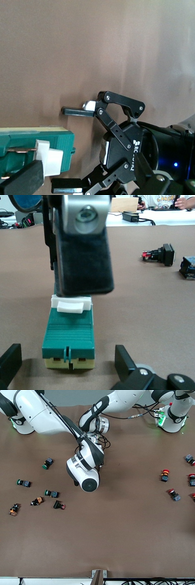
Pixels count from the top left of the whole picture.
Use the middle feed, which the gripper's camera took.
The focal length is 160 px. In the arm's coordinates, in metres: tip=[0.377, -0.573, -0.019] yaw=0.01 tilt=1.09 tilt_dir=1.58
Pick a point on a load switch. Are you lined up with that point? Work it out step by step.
Load switch: at (68, 337)
Going straight down, the gripper lands at: (68, 353)
Offset right in the picture ~ 0.003 m
Offset up in the picture ~ -0.011 m (as if seen from straight overhead; perspective puts the point's pixel above the landing spot)
Picture right, in the arm's axes = (cos(yaw), sin(yaw)) = (cos(0.01), sin(0.01)) = (1.000, 0.010)
Picture up, in the arm's axes = (-sin(yaw), cos(yaw)) = (-0.010, 1.000)
Move = offset right * picture right + offset up * picture up = 0.003 * (1.000, 0.010) + (-0.011) * (-0.010, 1.000) = (0.003, -0.011) m
New position = tip + move = (0.377, -0.573) + (0.003, -0.011) = (0.380, -0.584) m
Length of the move = sqrt(0.003**2 + (-0.011)**2) = 0.011 m
Lined up (within 0.02 m)? 0.011 < 0.02, so yes
